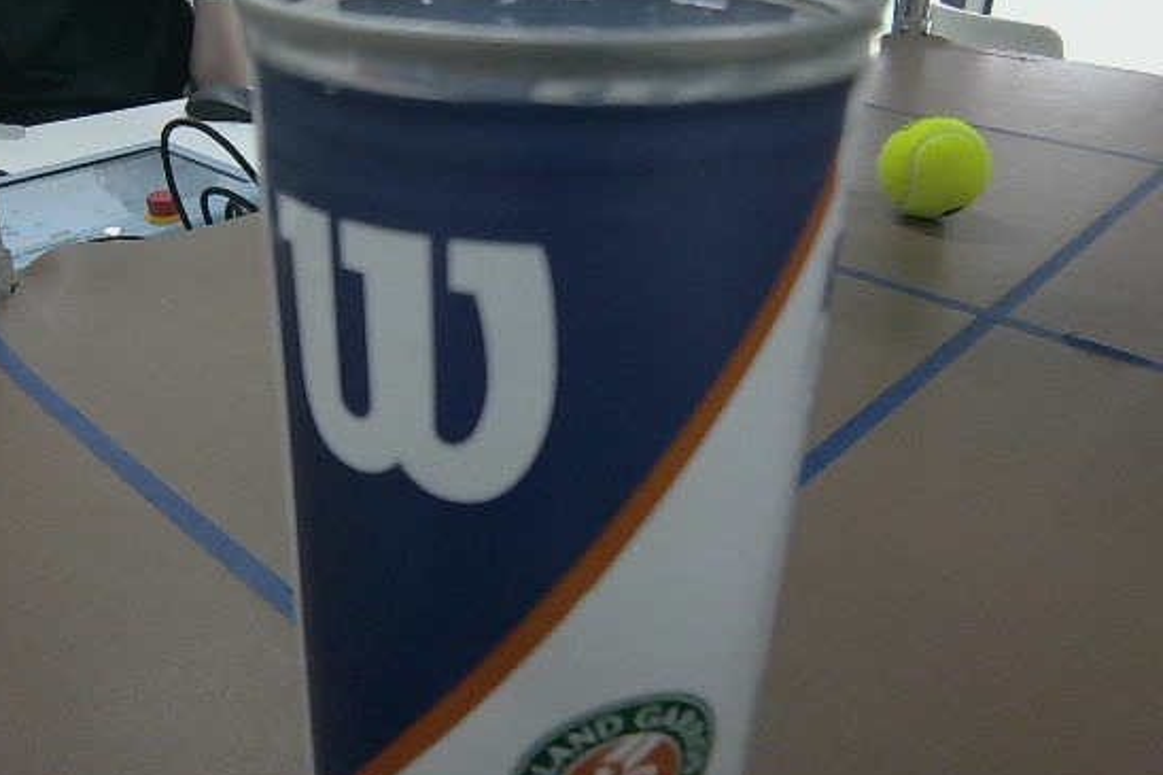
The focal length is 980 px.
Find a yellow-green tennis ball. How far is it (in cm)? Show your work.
Location: (934, 166)
Endpoints: (912, 122), (956, 209)
Apparent span = √((956 - 912)² + (209 - 122)²) = 97 px
Physical span ≈ 6.3 cm
Distance from the camera = focal length × physical span / apparent span = 980 × 6.3 / 97 = 63.6 cm
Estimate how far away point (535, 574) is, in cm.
11.1
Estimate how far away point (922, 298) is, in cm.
55.1
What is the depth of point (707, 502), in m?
0.110
